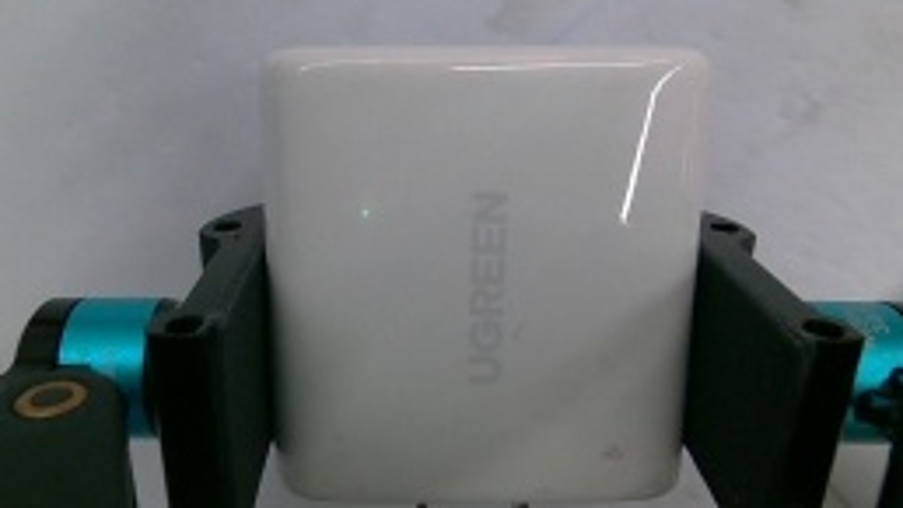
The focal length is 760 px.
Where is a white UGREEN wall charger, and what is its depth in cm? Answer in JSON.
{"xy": [456, 373], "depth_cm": 8.0}
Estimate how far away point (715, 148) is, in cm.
12.4
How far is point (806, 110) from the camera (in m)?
0.123
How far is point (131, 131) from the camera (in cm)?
12.2
